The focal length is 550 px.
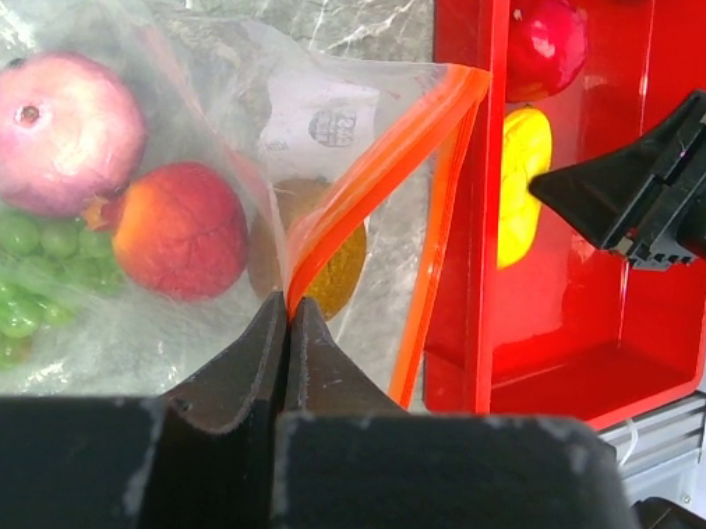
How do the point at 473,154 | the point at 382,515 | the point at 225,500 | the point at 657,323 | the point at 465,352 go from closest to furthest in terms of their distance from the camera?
the point at 382,515, the point at 225,500, the point at 473,154, the point at 465,352, the point at 657,323

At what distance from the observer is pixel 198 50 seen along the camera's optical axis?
0.300m

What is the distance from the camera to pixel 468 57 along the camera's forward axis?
355mm

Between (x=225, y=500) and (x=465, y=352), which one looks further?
(x=465, y=352)

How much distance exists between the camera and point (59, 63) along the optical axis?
23.4 cm

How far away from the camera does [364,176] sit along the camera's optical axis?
5.47 inches

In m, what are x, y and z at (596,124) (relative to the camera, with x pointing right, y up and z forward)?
(0.218, 0.125, 0.497)

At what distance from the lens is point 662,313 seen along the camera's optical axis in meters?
0.541

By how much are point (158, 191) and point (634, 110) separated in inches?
18.31

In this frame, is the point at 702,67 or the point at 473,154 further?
the point at 702,67

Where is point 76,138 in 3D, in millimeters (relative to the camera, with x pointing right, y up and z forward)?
(-122, 55, 229)

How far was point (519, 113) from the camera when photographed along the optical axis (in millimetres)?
391

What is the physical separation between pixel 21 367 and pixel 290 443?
312 mm

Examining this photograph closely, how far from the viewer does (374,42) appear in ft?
1.205

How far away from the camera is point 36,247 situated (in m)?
0.262

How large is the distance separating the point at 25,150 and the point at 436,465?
251mm

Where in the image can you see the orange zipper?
[382, 148]

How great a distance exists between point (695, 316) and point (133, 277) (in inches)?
19.48
